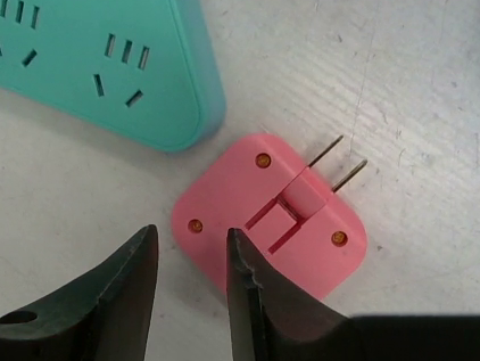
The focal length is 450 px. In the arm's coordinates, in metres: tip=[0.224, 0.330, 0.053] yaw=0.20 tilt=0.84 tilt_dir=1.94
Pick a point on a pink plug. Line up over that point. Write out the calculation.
Pink plug: at (261, 189)
Where the gripper would land: (203, 230)
Gap right in the picture ≈ 0.022 m
Gap up in the picture ≈ 0.016 m
Picture right, in the arm's axes = (cos(yaw), sin(yaw)) = (cos(0.20), sin(0.20)) = (0.980, 0.199)
Picture up, in the arm's axes = (-sin(yaw), cos(yaw)) = (-0.199, 0.980)
Move = gap right × picture right + gap up × picture up = 0.022 × (0.980, 0.199) + 0.016 × (-0.199, 0.980) = (0.018, 0.020) m
Goal = tip + move = (0.224, 0.330) + (0.018, 0.020) = (0.242, 0.350) m
Distance to move = √(0.018² + 0.020²) = 0.027 m
Lined up to begin with (within 0.02 m)? 0.027 ≥ 0.02, so no
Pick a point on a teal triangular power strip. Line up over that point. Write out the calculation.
Teal triangular power strip: at (68, 7)
Where the gripper would land: (203, 230)
Gap right in the picture ≈ -0.042 m
Gap up in the picture ≈ 0.078 m
Picture right, in the arm's axes = (cos(yaw), sin(yaw)) = (cos(0.20), sin(0.20)) = (0.980, 0.199)
Picture up, in the arm's axes = (-sin(yaw), cos(yaw)) = (-0.199, 0.980)
Move = gap right × picture right + gap up × picture up = -0.042 × (0.980, 0.199) + 0.078 × (-0.199, 0.980) = (-0.057, 0.068) m
Goal = tip + move = (0.224, 0.330) + (-0.057, 0.068) = (0.167, 0.398) m
Distance to move = √((-0.057)² + 0.068²) = 0.089 m
Lined up to begin with (within 0.02 m)? 0.089 ≥ 0.02, so no
